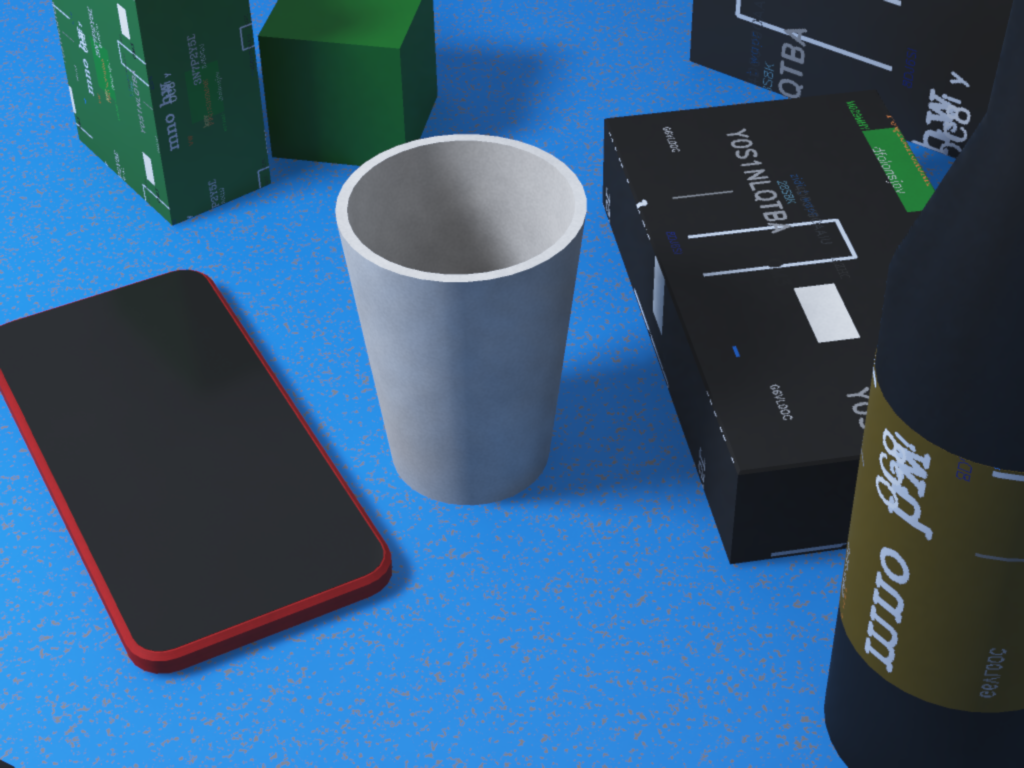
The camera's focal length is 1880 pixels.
How far into the scene is point (563,254), counting from the camera?
481 mm.
What is the distance between the box at pixel (766,294) and the cube at pixel (347,77), measured point to point?
177 mm.
Please tell me whether the cup at pixel (467,331) or the cube at pixel (347,77) is farther from the camera.
The cube.
Could you work out the distance between the cup at pixel (467,331) and the phone at pixel (184,471)?
105 mm.
depth from camera for point (138,593)
501 mm.
I'd like the distance from the camera to the phone at pixel (184,471).
536 mm.
